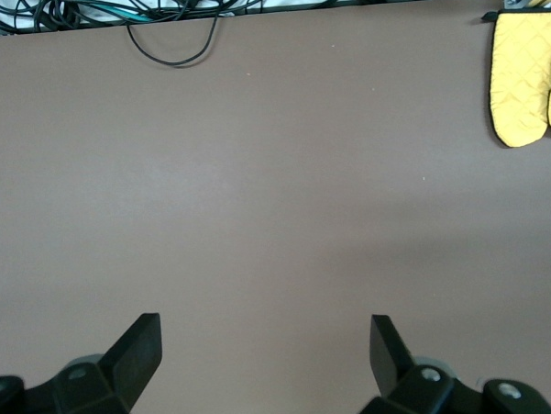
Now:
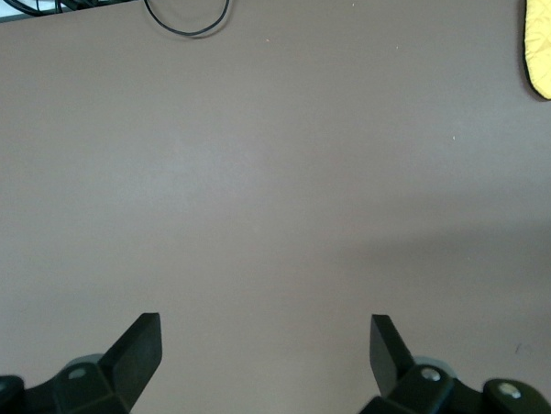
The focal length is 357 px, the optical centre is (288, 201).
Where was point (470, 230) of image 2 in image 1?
[436, 267]
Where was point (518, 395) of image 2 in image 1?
on the gripper
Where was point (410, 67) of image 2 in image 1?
[385, 109]
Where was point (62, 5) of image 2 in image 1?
[41, 25]
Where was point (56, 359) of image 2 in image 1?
hidden
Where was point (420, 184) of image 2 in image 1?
[390, 221]
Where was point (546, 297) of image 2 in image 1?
[505, 333]
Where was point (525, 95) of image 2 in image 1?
[490, 142]
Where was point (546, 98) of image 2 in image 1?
[509, 146]
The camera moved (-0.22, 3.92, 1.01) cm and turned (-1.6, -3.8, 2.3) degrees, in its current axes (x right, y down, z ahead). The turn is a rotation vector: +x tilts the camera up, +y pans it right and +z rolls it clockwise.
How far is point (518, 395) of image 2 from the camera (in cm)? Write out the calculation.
Same point in image 1: it moves with the camera, so can't triangulate
Depth ≈ 9.3 cm
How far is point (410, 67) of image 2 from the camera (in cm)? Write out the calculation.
Same point in image 1: (385, 109)
Lens distortion: small
With the camera's turn undone = (385, 109) rotated by (1.6, 3.8, -2.3) degrees = (408, 92)
Shift in y = 92 - 67 = 25 px
Pixels from centre = 92 - 201 = -109 px
Depth = (focal length * move down - pixels from centre * move ahead) / shift = (357 * 3.92 - (-109) * 1.01) / 25 = (1399.44 - (-110.09)) / 25 = 1509.53 / 25 = 60.4 cm
